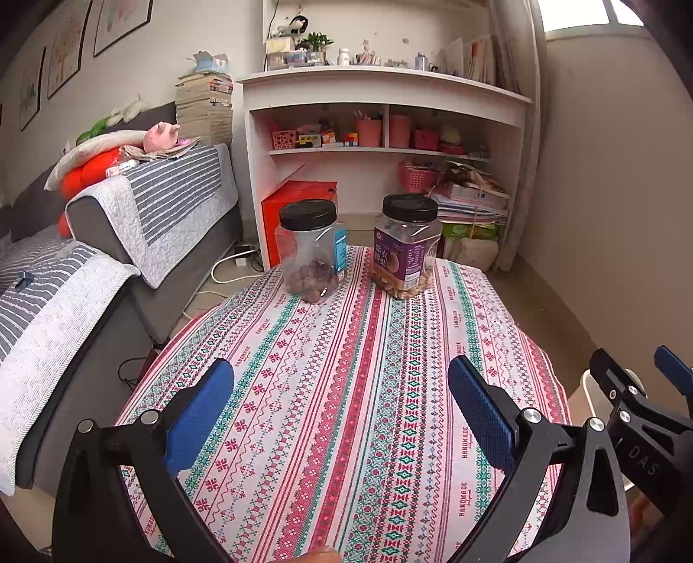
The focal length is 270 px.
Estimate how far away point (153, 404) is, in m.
0.278
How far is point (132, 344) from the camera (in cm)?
53.9
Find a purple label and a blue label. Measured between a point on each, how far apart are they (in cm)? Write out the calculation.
Purple label: at (400, 260), depth ~ 42.9 cm
Blue label: at (340, 237), depth ~ 44.5 cm
Gap across the image ~ 10.7 cm
Depth gap = 44.5 - 42.9 = 1.6 cm
Distance = sqrt(gap across the image**2 + depth gap**2) = sqrt(10.7**2 + 1.6**2) = 10.8 cm
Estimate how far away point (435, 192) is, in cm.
95.9
